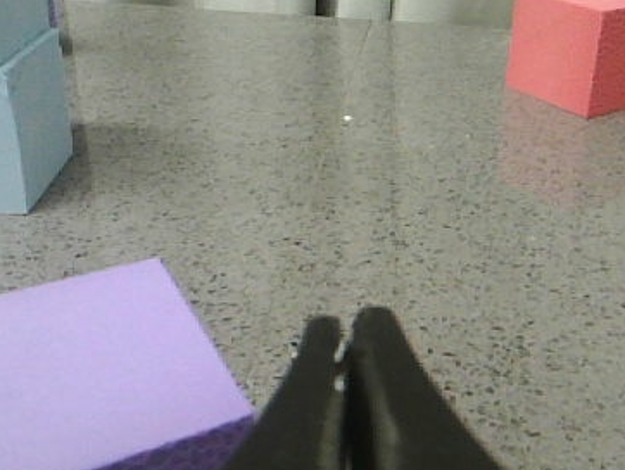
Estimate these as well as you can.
The purple cube at column 54, row 420 sits 158 mm from the camera.
Checking pixel column 301, row 197 against pixel column 544, row 457, the one with less depth is pixel column 544, row 457.
Ranking pixel column 16, row 173 and pixel column 437, row 363 by depth, the farther comes out as pixel column 16, row 173.
Pixel column 52, row 294 appears at a camera distance of 192 mm.
From the look of it, pixel column 266, row 306 is 294 mm from the camera.
